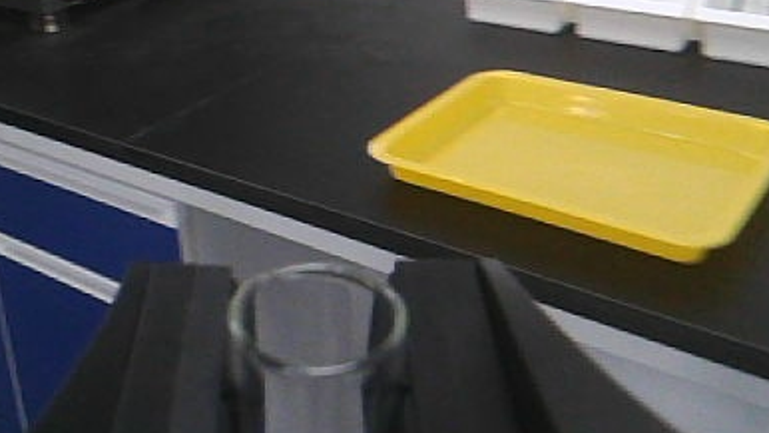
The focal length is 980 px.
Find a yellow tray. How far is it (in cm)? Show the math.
Position in the image: (656, 176)
Endpoints: (398, 121), (759, 199)
Size in pixels = sqrt((759 - 398)**2 + (199 - 121)**2) = 369 px
Real size ~ 33.0 cm
Distance from the camera = focal length * real size / size in pixels = 980 * 33.0 / 369 = 87.6 cm
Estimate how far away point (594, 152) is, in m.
0.957
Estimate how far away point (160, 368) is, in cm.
9.6
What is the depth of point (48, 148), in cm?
113.8
